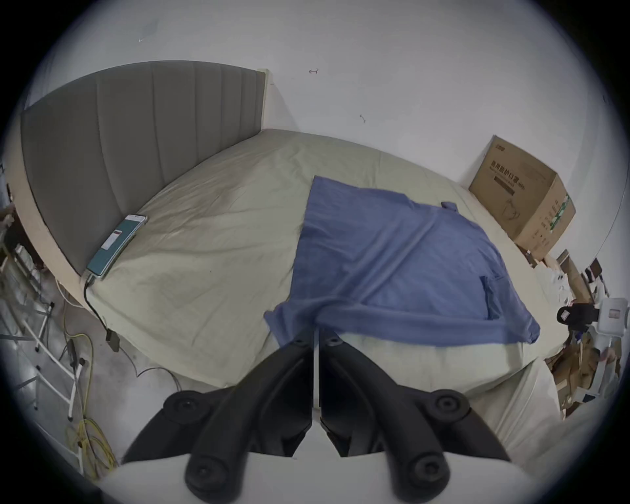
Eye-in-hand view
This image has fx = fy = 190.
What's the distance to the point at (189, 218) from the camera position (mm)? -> 307
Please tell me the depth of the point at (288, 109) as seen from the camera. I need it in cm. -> 88.7
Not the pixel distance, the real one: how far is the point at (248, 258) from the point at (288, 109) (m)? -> 1.056
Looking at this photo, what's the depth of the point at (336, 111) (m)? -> 0.874
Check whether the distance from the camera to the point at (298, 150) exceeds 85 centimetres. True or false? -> false
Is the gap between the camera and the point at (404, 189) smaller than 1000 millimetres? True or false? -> true
